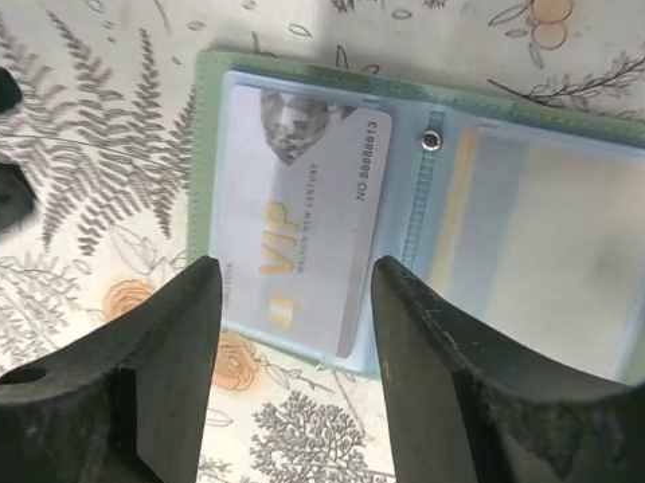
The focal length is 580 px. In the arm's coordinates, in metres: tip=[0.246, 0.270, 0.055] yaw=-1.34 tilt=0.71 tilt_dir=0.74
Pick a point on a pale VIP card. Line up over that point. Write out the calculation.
Pale VIP card: at (303, 145)
Spot straight below the gripper: (346, 224)
Error right in the image ≈ -0.015 m
Error up in the image ≈ 0.025 m
Image right, in the arm's axes = (cos(yaw), sin(yaw)) = (cos(-1.34), sin(-1.34)) = (0.229, -0.973)
Image up, in the arm's axes = (-sin(yaw), cos(yaw)) = (0.973, 0.229)
Move = error right × image right + error up × image up = -0.015 × (0.229, -0.973) + 0.025 × (0.973, 0.229) = (0.021, 0.020) m
Target = tip + move = (0.246, 0.270) + (0.021, 0.020) = (0.267, 0.290) m
Length of the move = √(0.021² + 0.020²) = 0.029 m
Lined up before moving (within 0.02 m)? 0.029 ≥ 0.02, so no
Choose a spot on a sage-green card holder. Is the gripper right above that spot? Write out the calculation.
Sage-green card holder: at (547, 208)
Spot straight below the gripper: (346, 224)
Error right in the image ≈ 0.059 m
Error up in the image ≈ 0.009 m
Image right, in the arm's axes = (cos(yaw), sin(yaw)) = (cos(-1.34), sin(-1.34)) = (0.229, -0.973)
Image up, in the arm's axes = (-sin(yaw), cos(yaw)) = (0.973, 0.229)
Move = error right × image right + error up × image up = 0.059 × (0.229, -0.973) + 0.009 × (0.973, 0.229) = (0.022, -0.055) m
Target = tip + move = (0.246, 0.270) + (0.022, -0.055) = (0.268, 0.215) m
Length of the move = √(0.022² + (-0.055)²) = 0.059 m
Lined up (within 0.02 m)? 0.059 ≥ 0.02, so no
